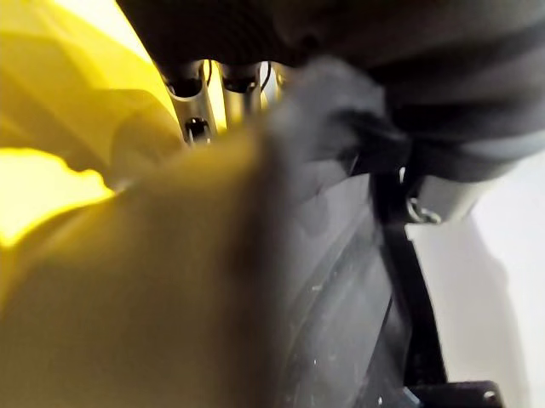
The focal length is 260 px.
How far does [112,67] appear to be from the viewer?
0.436ft

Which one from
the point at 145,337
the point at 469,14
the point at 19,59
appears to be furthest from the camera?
the point at 19,59

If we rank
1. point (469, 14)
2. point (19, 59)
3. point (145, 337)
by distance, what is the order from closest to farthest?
point (469, 14)
point (145, 337)
point (19, 59)

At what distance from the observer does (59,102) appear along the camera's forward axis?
11.3 centimetres

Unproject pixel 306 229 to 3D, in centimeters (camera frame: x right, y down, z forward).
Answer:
(0.7, 0.6, 7.5)

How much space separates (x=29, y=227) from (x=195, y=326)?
0.085m

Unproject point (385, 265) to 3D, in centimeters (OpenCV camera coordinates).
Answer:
(3.8, 2.0, 9.4)

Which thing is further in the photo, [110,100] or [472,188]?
[110,100]

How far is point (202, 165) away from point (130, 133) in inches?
3.26

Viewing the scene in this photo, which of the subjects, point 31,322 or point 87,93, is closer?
point 31,322

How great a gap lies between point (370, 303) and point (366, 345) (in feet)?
0.042

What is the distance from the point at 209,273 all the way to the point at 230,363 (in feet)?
0.075

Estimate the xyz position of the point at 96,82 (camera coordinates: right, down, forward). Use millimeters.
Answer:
(-91, -63, 126)

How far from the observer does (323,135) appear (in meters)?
0.067

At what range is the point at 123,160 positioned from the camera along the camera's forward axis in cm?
13.1

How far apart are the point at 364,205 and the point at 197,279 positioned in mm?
57

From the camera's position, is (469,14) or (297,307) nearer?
(469,14)

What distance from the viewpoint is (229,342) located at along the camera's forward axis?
6.5 cm

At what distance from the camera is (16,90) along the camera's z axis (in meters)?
0.103

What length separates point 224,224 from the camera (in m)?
0.074

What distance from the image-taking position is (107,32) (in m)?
0.131

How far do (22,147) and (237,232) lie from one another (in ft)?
0.331

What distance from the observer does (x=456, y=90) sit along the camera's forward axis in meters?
0.048
